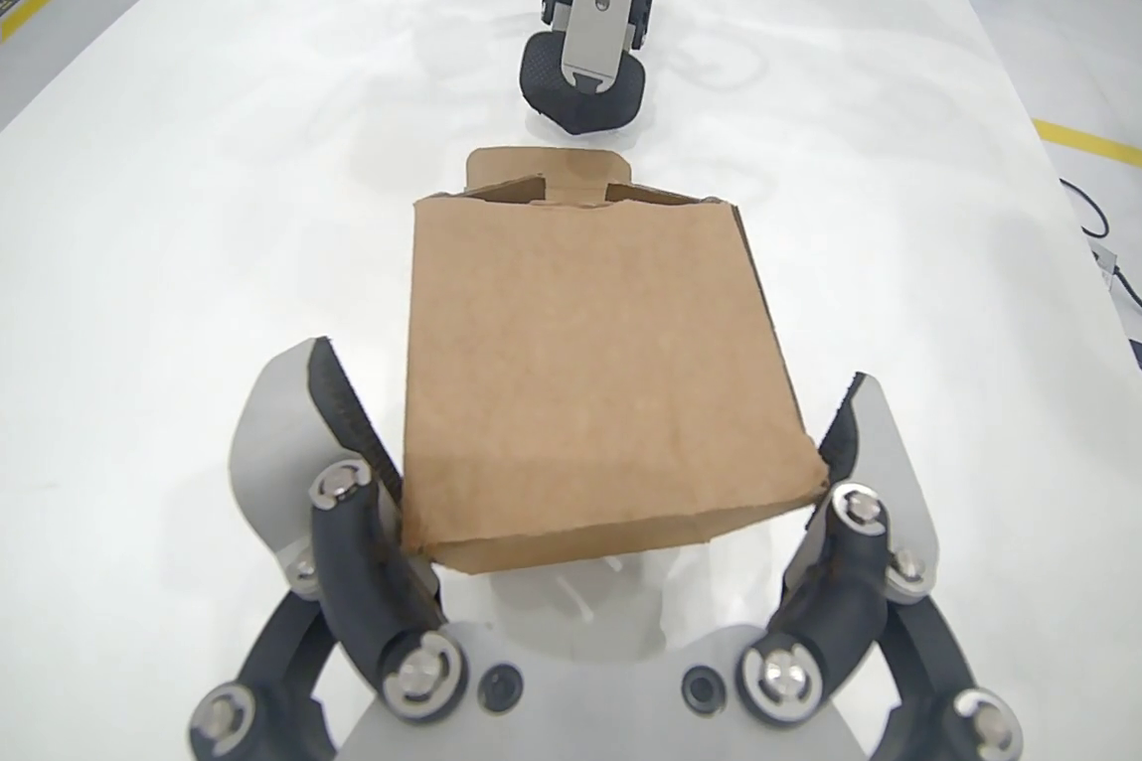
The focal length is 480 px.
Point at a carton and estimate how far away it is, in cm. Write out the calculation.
Location: (581, 297)
Endpoints: (407, 390), (778, 344)
Size in pixels = √((778 − 407)² + (390 − 344)²) = 374 px
Physical size ≈ 7.8 cm
Depth = focal length × physical size ÷ size in pixels = 480 × 7.8 ÷ 374 = 10.0 cm
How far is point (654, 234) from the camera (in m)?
0.117
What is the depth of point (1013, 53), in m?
1.574
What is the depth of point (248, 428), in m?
0.078
